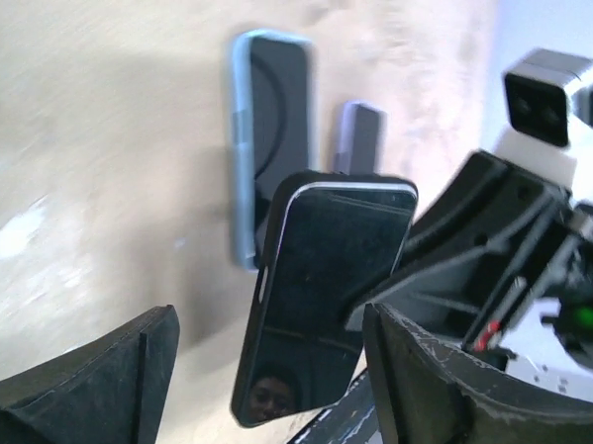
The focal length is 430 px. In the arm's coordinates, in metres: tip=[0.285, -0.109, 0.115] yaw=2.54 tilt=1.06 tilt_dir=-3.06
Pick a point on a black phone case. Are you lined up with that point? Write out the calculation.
Black phone case: pixel (262, 296)
Spot straight below the gripper: (104, 261)
Error right in the picture: about 0.031 m
Error up in the picture: about -0.010 m
Picture right, in the arm's axes = (cos(yaw), sin(yaw)) = (cos(2.54), sin(2.54)) = (-0.824, 0.566)
Picture up, in the arm's axes = (-sin(yaw), cos(yaw)) = (-0.566, -0.824)
Move = error right * picture right + error up * picture up = 0.031 * (-0.824, 0.566) + (-0.010) * (-0.566, -0.824) = (-0.020, 0.026) m
New position = tip + move = (0.285, -0.109) + (-0.020, 0.026) = (0.265, -0.083) m
Length of the move = sqrt((-0.020)^2 + 0.026^2) = 0.033 m
Lined up (within 0.02 m)? 0.033 >= 0.02, so no
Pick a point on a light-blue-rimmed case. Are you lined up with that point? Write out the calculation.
Light-blue-rimmed case: pixel (268, 129)
Spot straight below the gripper: (104, 261)
Error right in the picture: about 0.110 m
Error up in the picture: about 0.064 m
Picture right, in the arm's axes = (cos(yaw), sin(yaw)) = (cos(2.54), sin(2.54)) = (-0.824, 0.566)
Picture up, in the arm's axes = (-sin(yaw), cos(yaw)) = (-0.566, -0.824)
Move = error right * picture right + error up * picture up = 0.110 * (-0.824, 0.566) + 0.064 * (-0.566, -0.824) = (-0.127, 0.010) m
New position = tip + move = (0.285, -0.109) + (-0.127, 0.010) = (0.158, -0.099) m
Length of the move = sqrt((-0.127)^2 + 0.010^2) = 0.127 m
Lined up (within 0.02 m)? 0.127 >= 0.02, so no
